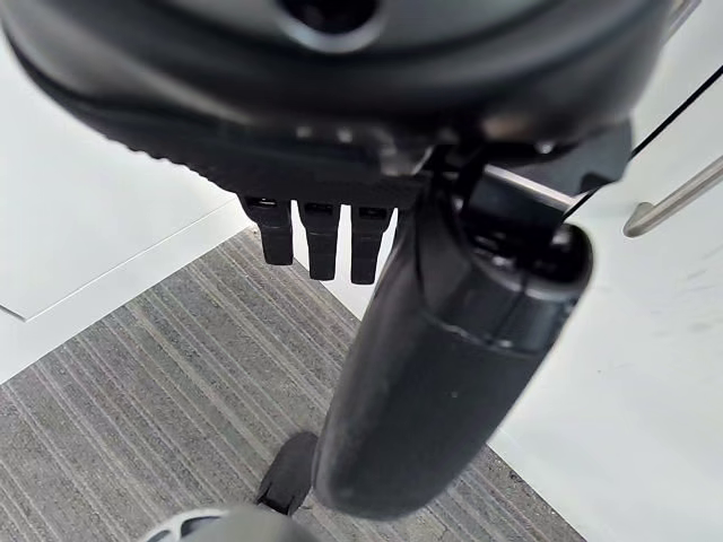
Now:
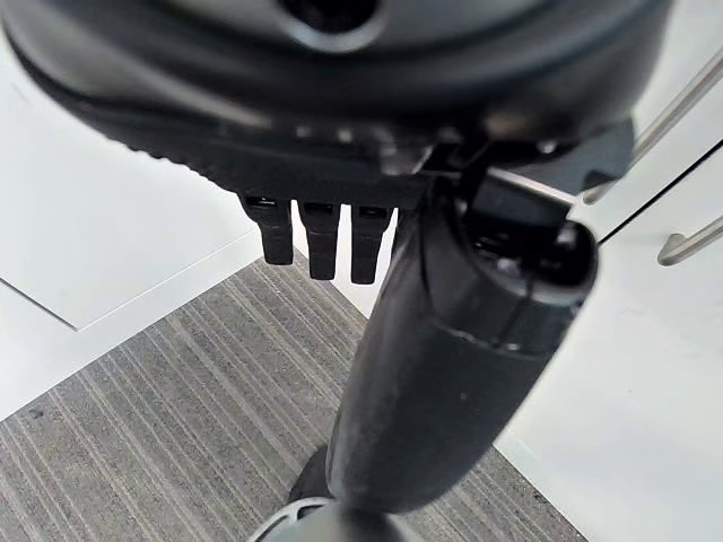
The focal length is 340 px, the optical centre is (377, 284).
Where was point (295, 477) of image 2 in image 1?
[266, 466]
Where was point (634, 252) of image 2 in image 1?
[600, 224]
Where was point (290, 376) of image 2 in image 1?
[261, 364]
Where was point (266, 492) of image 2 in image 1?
[236, 483]
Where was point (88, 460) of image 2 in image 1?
[47, 456]
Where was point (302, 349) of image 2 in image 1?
[273, 336]
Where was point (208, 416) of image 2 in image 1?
[173, 407]
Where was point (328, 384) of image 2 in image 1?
[300, 371]
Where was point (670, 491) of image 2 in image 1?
[639, 470]
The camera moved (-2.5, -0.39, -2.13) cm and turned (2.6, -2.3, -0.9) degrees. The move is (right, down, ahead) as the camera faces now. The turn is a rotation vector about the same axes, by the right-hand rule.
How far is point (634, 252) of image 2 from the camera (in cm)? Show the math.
In image 1: (600, 224)
Lens distortion: small
With the camera's turn undone = (600, 224) rotated by (-2.6, 2.3, 0.9) degrees = (619, 242)
Disparity in x = 619 - 634 = -15 px
Pixels from centre = 619 - 377 = 242 px
Depth = (focal length * move right - pixels from centre * move ahead) / disparity = (340 * (-2.5) - 242 * (-2.13)) / (-15) = (-850 - (-515.46)) / (-15) = -334.54 / (-15) = 22.3 cm
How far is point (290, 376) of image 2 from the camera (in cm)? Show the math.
In image 1: (261, 364)
Lens distortion: small
With the camera's turn undone = (261, 364) rotated by (-2.6, 2.3, 0.9) degrees = (273, 378)
Disparity in x = 273 - 290 = -17 px
Pixels from centre = 273 - 377 = -104 px
Depth = (focal length * move right - pixels from centre * move ahead) / disparity = (340 * (-2.5) - (-104) * (-2.13)) / (-17) = (-850 - 221.52) / (-17) = -1071.52 / (-17) = 63.0 cm
